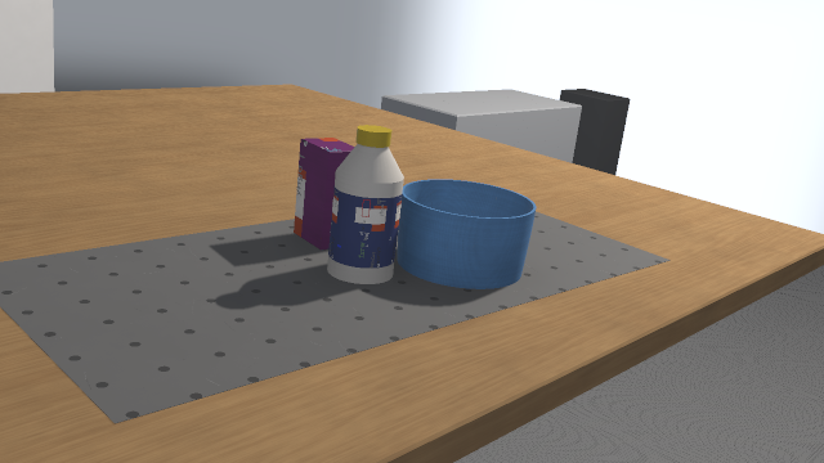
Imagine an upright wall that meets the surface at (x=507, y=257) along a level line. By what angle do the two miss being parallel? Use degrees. 4 degrees
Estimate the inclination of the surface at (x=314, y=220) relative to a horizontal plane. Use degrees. 90 degrees
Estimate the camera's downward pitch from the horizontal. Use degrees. 18 degrees
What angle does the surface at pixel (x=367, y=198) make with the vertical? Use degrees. 1 degree
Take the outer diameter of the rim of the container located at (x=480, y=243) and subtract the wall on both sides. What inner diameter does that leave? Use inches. 4.8 inches
